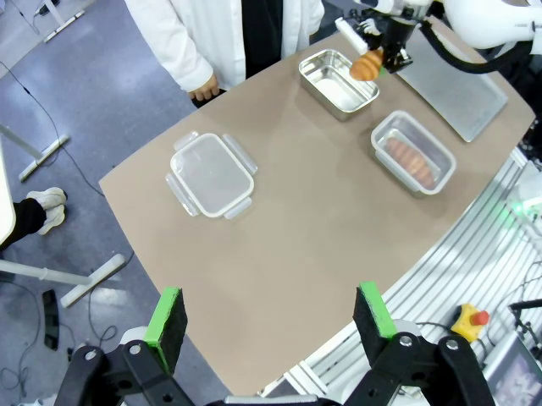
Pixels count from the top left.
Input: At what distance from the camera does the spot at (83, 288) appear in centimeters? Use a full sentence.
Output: The spot at (83, 288) lies at roughly 139.3 centimetres from the camera.
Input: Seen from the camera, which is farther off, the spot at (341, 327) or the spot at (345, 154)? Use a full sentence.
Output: Of the two, the spot at (341, 327) and the spot at (345, 154), the farther is the spot at (345, 154).
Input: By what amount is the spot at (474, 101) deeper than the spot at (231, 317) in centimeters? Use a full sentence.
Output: Relative to the spot at (231, 317), the spot at (474, 101) is further back by 14.9 centimetres.
